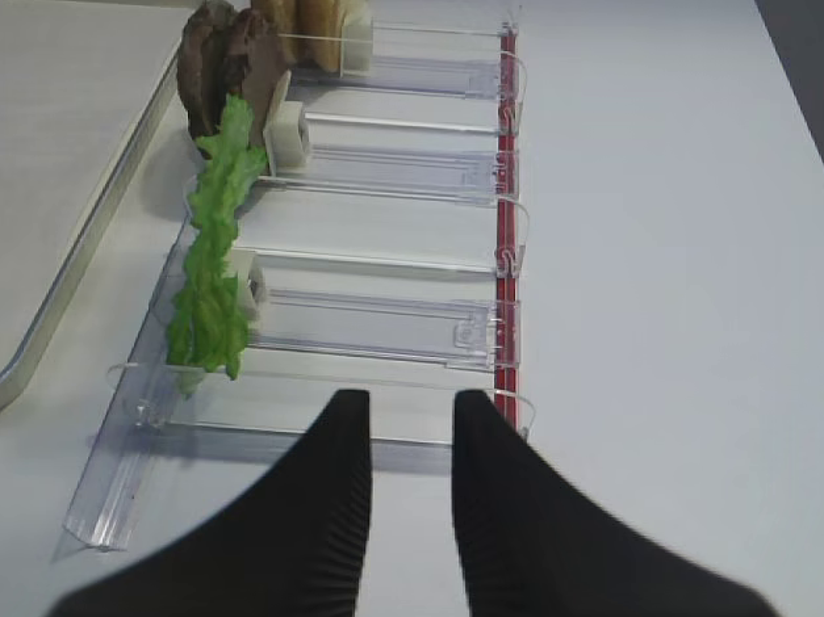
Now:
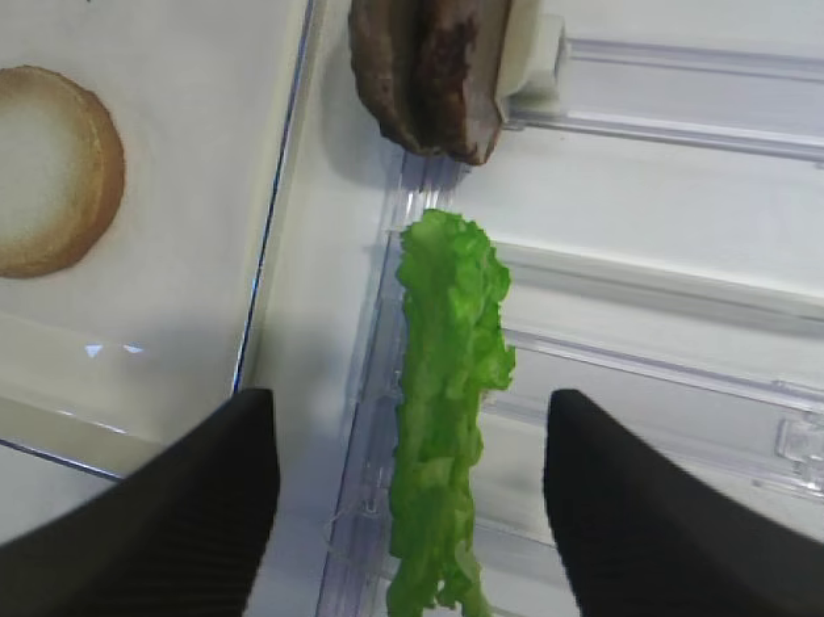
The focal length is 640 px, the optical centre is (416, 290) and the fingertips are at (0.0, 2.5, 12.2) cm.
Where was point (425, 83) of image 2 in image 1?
[220, 82]
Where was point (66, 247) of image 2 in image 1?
out of view
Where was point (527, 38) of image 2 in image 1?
[277, 107]
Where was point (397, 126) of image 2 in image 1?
[200, 111]
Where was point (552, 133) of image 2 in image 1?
[303, 193]
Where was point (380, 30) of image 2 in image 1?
[196, 50]
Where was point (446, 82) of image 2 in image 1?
[232, 79]
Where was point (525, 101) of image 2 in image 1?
[284, 167]
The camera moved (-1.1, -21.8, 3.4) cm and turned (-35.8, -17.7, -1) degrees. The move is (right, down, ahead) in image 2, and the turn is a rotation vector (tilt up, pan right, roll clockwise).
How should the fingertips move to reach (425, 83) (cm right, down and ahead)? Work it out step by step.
Match in image 1: (220, 82)
Lens distortion: small
Without the rotation = (220, 82) rotated by (35.8, 17.7, 1) degrees = (390, -548)
Parallax in y = -548 − 83 = -631 px
Pixels from centre = -548 − 290 = -838 px
Depth = (focal length × move down − pixels from centre × move ahead) / parallax = (640 × (-21.8) − (-838) × 3.4) / (-631) = (-13952 − (-2849.2)) / (-631) = -11102.8 / (-631) = 17.6 cm
Right of the camera = (x − centre x) × depth / focal length = (425 − 416) × 17.6 / 640 = 0.2 cm
Down from the camera = (y − centre y) × depth / focal length = (83 − 290) × 17.6 / 640 = -5.7 cm
Offset = (right, down, depth) − fingertips = (0.2, -5.7, 17.6) − (0.0, 2.5, 12.2) = (0.2, -8.2, 5.4) cm
Between the fingers? no
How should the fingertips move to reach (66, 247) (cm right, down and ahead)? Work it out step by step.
Match in image 1: out of view, so can't triangulate
Estimated depth ≈ 28.2 cm
Right of the camera = (x − centre x) × depth / focal length = (66 − 416) × 28.2 / 640 = -15.4 cm
Down from the camera = (y − centre y) × depth / focal length = (247 − 290) × 28.2 / 640 = -1.9 cm
Offset = (right, down, depth) − fingertips = (-15.4, -1.9, 28.2) − (0.0, 2.5, 12.2) = (-15.4, -4.4, 16.0) cm
Between the fingers? no
